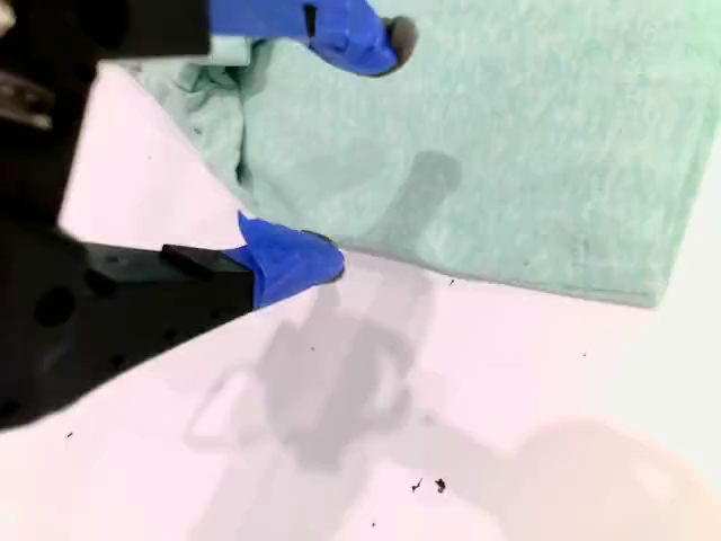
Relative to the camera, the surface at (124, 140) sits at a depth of 10.2 in.
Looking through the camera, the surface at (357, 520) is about 6.1 in away.
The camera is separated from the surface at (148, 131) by 9.9 in.
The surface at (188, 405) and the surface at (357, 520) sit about 3.4 in from each other.
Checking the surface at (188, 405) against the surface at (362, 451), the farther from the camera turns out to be the surface at (188, 405).
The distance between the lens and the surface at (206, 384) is 7.7 in.
